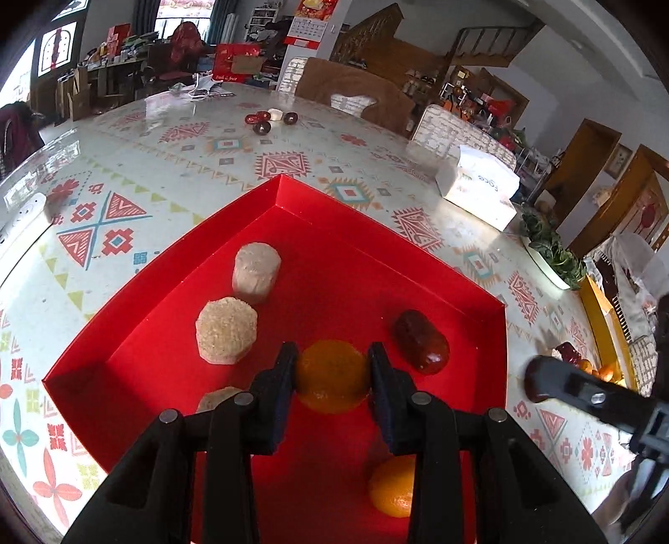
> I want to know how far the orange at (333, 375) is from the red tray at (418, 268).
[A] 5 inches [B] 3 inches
[A] 5 inches
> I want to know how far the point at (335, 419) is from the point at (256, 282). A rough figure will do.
4 inches
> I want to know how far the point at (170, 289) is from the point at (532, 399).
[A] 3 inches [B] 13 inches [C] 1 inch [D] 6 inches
[B] 13 inches
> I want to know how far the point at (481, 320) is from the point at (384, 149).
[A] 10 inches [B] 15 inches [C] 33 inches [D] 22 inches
[B] 15 inches
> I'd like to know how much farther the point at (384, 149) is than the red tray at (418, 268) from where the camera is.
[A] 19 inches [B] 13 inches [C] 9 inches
[C] 9 inches
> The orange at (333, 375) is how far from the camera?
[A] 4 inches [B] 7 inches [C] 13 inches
[A] 4 inches
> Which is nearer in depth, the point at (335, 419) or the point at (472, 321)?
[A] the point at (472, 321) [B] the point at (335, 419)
[B] the point at (335, 419)
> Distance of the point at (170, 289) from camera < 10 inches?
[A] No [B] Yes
[B] Yes
